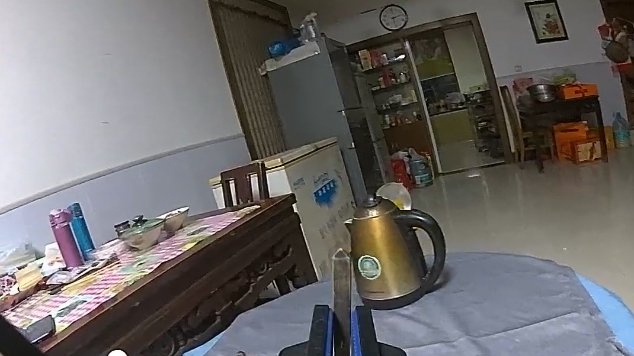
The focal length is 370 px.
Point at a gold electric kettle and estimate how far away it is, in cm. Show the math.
Pixel: (391, 277)
Endpoints: (390, 200), (407, 304)
Size in pixels = sqrt((407 - 390)**2 + (304 - 200)**2) = 105 px
Real size ~ 21.5 cm
Distance = focal length * real size / size in pixels = 370 * 21.5 / 105 = 75.8 cm
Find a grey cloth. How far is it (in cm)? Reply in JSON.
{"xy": [510, 330], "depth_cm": 53.9}
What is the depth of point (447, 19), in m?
4.07
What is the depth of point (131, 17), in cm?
176.8
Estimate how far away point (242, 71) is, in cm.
290.5
